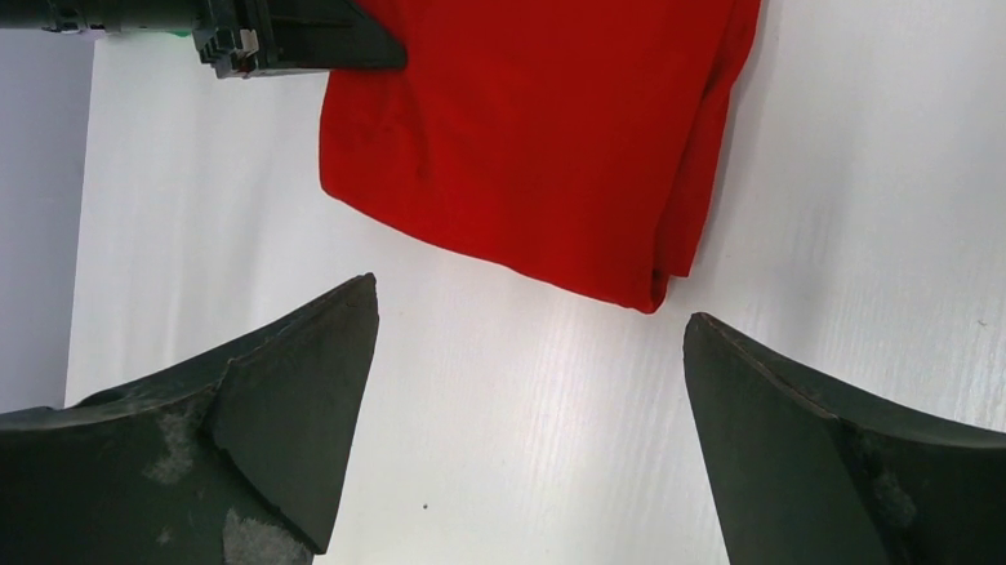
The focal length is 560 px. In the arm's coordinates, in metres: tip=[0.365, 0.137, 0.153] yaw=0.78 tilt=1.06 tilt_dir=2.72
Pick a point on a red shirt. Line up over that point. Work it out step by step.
Red shirt: pixel (539, 101)
Where the gripper would land: (683, 310)
Error right in the picture ≈ -0.066 m
Error up in the picture ≈ 0.108 m
Picture right, in the arm's axes = (cos(yaw), sin(yaw)) = (cos(0.78), sin(0.78)) = (0.711, 0.703)
Picture up, in the arm's axes = (-sin(yaw), cos(yaw)) = (-0.703, 0.711)
Move = error right × picture right + error up × picture up = -0.066 × (0.711, 0.703) + 0.108 × (-0.703, 0.711) = (-0.123, 0.030) m
Goal = tip + move = (0.365, 0.137) + (-0.123, 0.030) = (0.242, 0.167) m
Distance to move = √((-0.123)² + 0.030²) = 0.127 m
Lined up before moving (within 0.02 m)? 0.127 ≥ 0.02, so no
